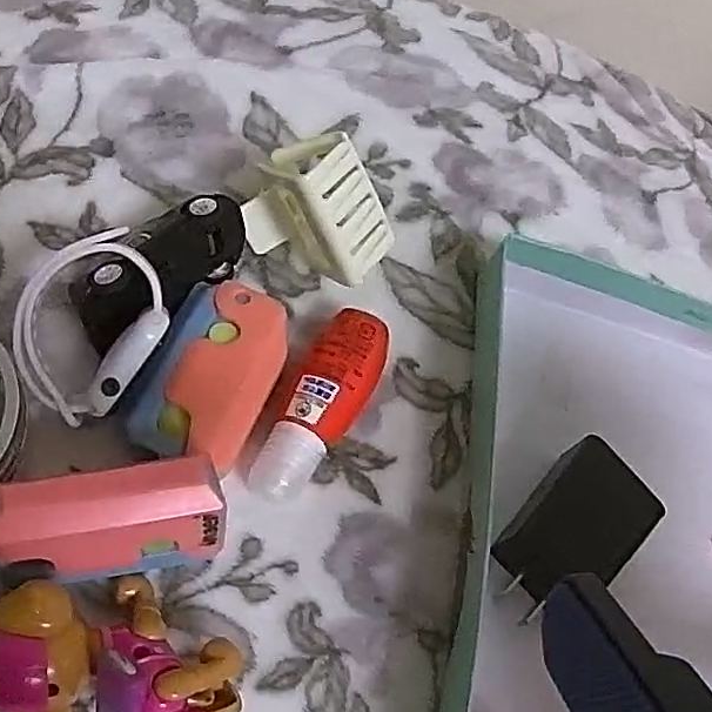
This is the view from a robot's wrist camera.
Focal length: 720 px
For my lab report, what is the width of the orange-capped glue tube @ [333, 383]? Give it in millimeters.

26 millimeters

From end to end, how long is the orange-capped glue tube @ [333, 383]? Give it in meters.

0.076 meters

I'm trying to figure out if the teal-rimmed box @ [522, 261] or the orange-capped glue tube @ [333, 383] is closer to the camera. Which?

The orange-capped glue tube

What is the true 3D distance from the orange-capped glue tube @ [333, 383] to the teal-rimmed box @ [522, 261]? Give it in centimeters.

10.6 centimeters

